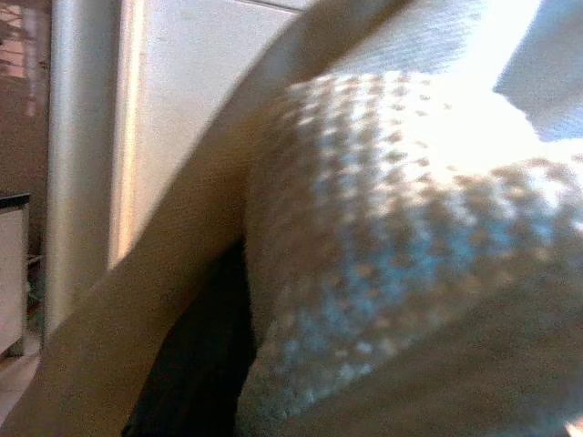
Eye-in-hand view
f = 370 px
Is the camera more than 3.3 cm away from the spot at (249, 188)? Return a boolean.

true

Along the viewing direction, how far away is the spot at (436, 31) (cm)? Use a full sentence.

Along the camera's viewing axis, the spot at (436, 31) is 6.3 cm out.

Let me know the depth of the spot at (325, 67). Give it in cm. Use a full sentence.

The distance between the lens and the spot at (325, 67) is 6.9 cm.

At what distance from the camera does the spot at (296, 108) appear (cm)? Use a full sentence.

Relative to the camera, the spot at (296, 108) sits at a depth of 6.0 cm.

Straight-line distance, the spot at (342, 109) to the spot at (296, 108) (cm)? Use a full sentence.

The distance separating the spot at (342, 109) and the spot at (296, 108) is roughly 0.7 cm.

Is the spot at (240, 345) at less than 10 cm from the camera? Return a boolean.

true

